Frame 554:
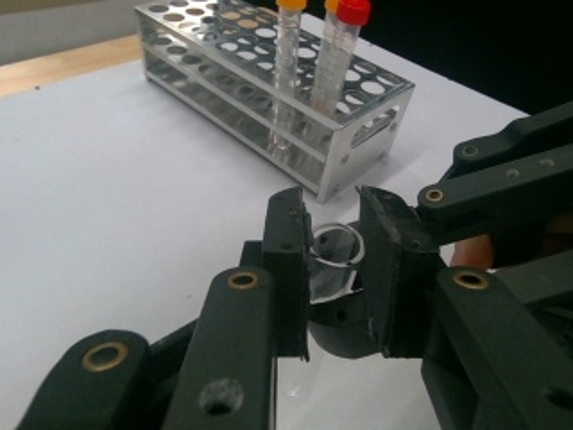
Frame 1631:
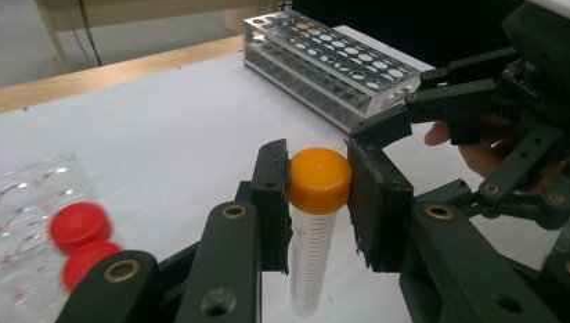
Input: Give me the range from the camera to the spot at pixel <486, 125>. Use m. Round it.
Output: 0.19 m.
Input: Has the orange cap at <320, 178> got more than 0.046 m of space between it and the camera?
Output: Yes.
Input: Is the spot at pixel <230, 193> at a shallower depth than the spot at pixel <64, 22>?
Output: Yes.
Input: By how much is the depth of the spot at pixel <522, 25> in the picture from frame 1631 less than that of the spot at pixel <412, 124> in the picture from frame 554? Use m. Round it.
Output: 0.25 m.
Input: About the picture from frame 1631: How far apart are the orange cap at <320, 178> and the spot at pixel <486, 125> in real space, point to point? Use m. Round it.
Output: 0.15 m.
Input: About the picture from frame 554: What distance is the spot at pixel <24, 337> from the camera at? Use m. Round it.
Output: 0.21 m.
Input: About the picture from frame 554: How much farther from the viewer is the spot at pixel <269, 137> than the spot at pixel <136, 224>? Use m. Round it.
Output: 0.05 m.
